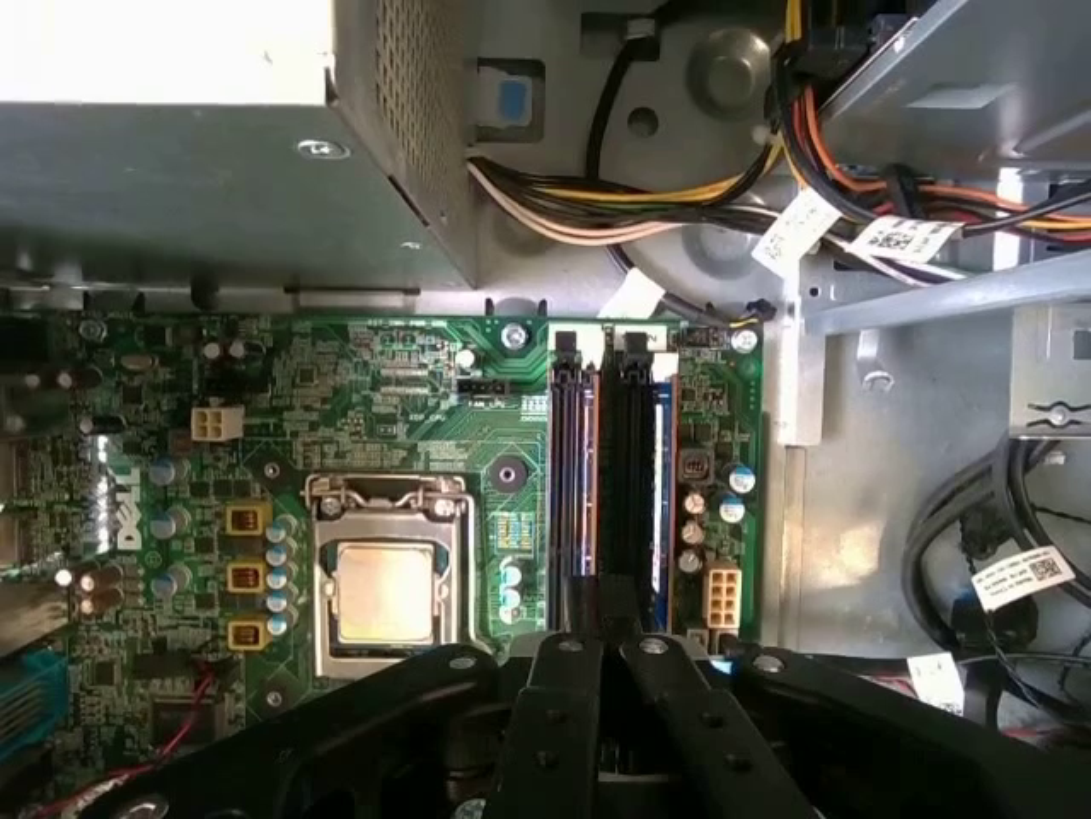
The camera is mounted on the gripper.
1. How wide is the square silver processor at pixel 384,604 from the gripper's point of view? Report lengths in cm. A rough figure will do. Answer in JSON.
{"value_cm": 3}
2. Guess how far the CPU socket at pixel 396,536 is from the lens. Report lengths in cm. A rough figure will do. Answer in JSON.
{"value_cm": 21}
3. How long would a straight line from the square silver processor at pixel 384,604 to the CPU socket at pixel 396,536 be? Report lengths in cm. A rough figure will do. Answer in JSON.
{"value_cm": 2}
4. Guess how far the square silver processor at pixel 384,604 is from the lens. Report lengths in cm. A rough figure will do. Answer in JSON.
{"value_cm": 21}
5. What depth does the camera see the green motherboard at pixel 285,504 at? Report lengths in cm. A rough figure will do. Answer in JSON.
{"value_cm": 21}
